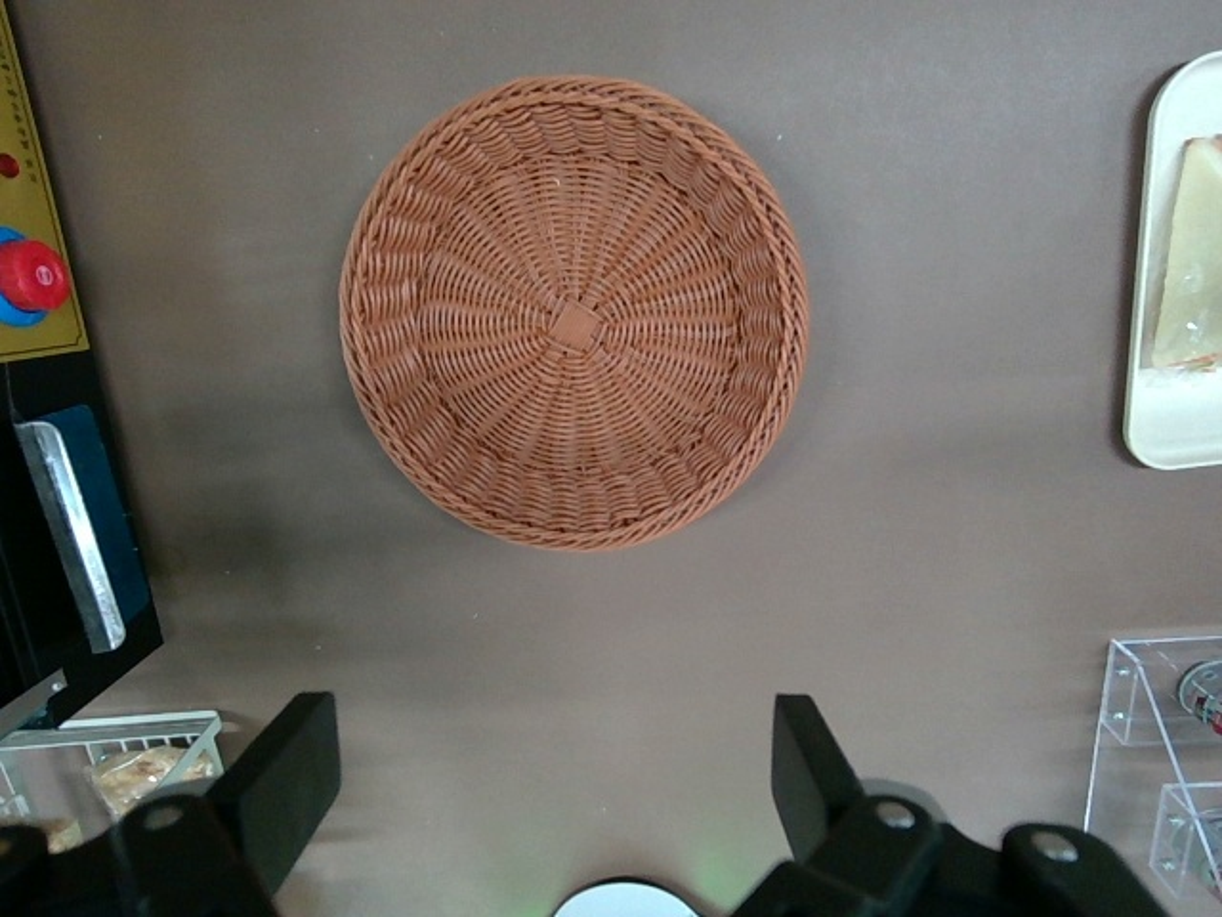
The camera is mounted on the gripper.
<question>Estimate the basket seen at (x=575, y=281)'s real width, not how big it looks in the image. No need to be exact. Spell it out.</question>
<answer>Two hundred ninety millimetres</answer>
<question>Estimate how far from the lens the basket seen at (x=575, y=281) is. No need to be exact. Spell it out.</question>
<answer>Four hundred ninety-five millimetres</answer>
